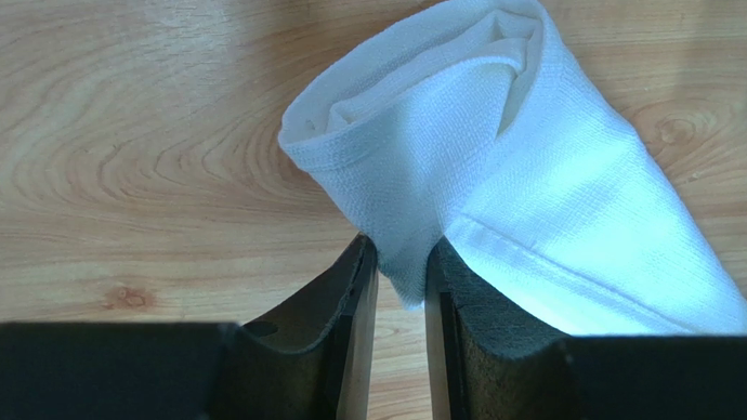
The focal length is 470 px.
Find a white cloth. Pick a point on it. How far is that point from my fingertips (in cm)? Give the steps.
Where the fingertips would meet: at (401, 239), depth ~ 14.9 cm
White cloth: at (459, 139), depth ~ 12.7 cm
Forward = object depth - fingertip depth = 12.7 - 14.9 = -2.2 cm
Right of the fingertips ~ 1.6 cm
Down from the fingertips ~ -3.0 cm
Straight-line distance = sqrt(forward**2 + right**2 + down**2) = sqrt((-2.2)**2 + 1.6**2 + (-3.0)**2) = 4.0 cm
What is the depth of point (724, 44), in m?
0.15
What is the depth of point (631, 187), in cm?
16.6
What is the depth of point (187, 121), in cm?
13.3
